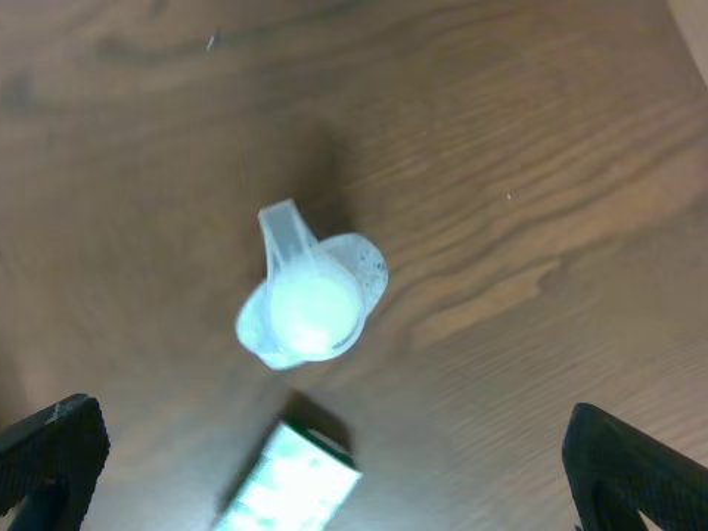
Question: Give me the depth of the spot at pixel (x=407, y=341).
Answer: 0.331 metres

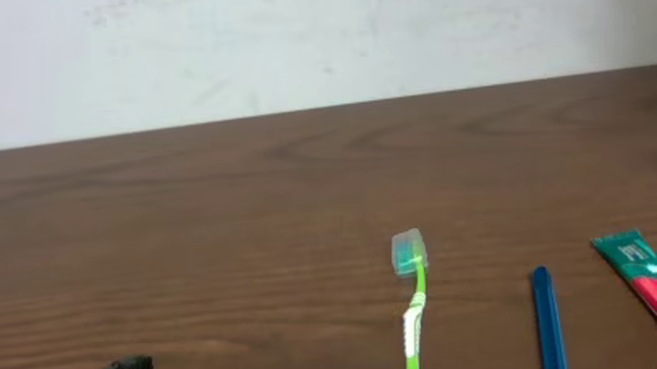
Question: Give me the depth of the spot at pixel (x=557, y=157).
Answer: 0.458 metres

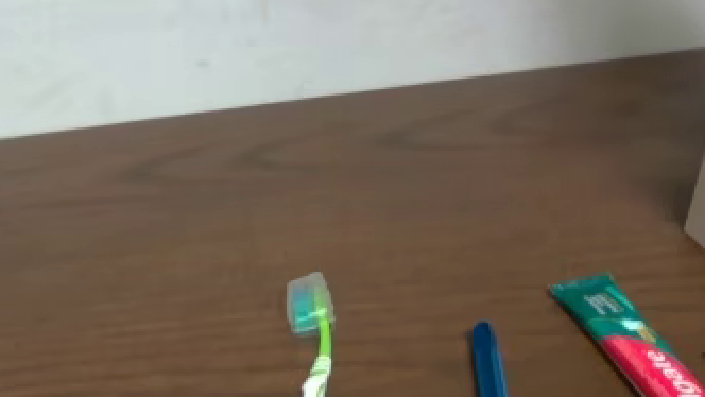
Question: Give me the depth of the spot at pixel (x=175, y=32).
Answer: 0.570 metres

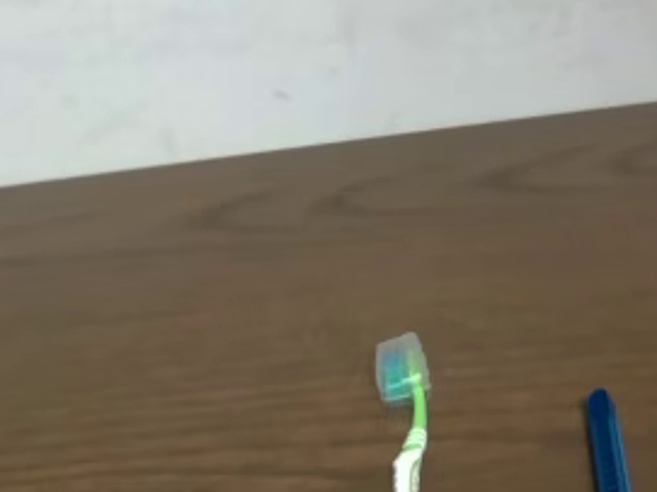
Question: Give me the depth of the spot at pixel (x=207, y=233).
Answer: 0.521 metres

